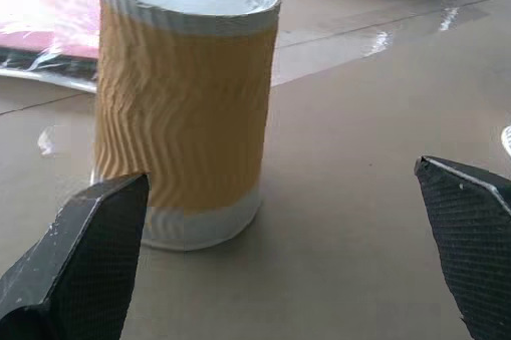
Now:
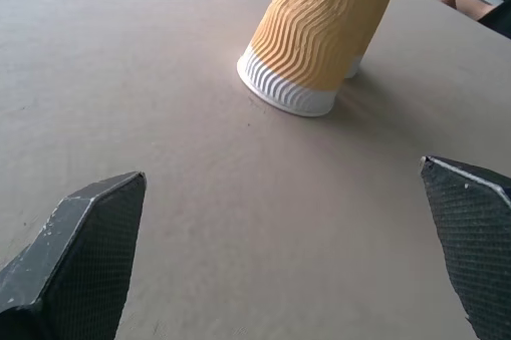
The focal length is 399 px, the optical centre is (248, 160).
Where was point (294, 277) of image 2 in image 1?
out of view
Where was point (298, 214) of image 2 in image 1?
out of view
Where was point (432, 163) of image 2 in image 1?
on the gripper
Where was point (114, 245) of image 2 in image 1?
on the gripper
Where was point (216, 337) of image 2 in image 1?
out of view
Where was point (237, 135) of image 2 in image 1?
hidden
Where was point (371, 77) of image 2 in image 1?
out of view
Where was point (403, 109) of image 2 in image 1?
out of view
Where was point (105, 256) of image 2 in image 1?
on the gripper
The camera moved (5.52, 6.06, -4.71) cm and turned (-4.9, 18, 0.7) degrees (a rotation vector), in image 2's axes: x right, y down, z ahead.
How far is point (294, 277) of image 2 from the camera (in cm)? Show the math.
Same point in image 1: out of view, so can't triangulate
Depth by eye ≈ 17.0 cm
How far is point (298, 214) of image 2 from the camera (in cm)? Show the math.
Same point in image 1: out of view, so can't triangulate
Depth by eye ≈ 19.9 cm
